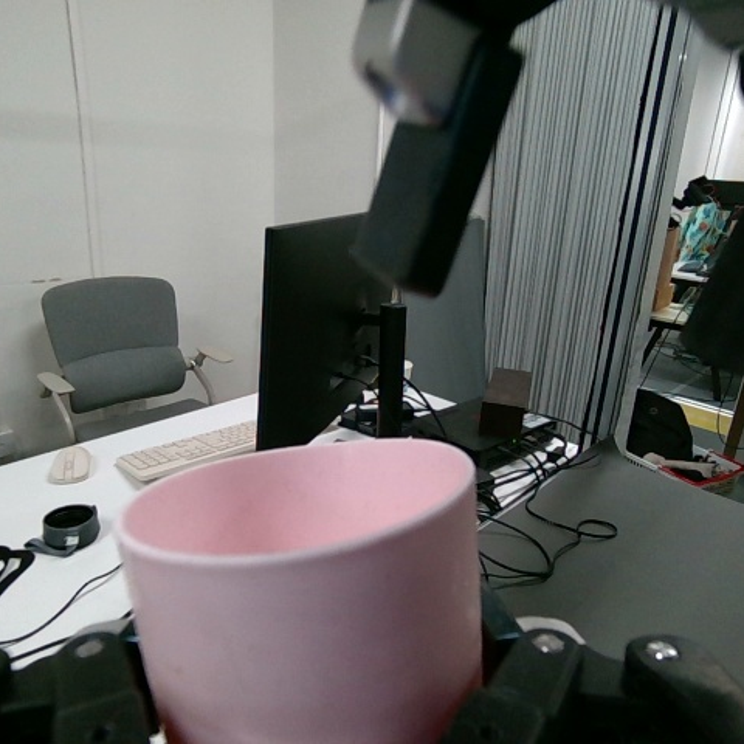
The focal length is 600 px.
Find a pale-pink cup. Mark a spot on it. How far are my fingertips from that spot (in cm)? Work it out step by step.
Where the fingertips would meet: pixel (334, 605), depth ≈ 16.4 cm
Pale-pink cup: pixel (303, 577), depth ≈ 8.8 cm
Forward = object depth - fingertip depth = 8.8 - 16.4 = -7.6 cm
Right of the fingertips ≈ 0.0 cm
Down from the fingertips ≈ -3.3 cm
Distance = sqrt(forward^2 + right^2 + down^2) = sqrt((-7.6)^2 + 0.0^2 + (-3.3)^2) = 8.3 cm
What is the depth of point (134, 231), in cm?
223.7
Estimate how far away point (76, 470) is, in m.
1.048
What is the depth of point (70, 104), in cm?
196.3
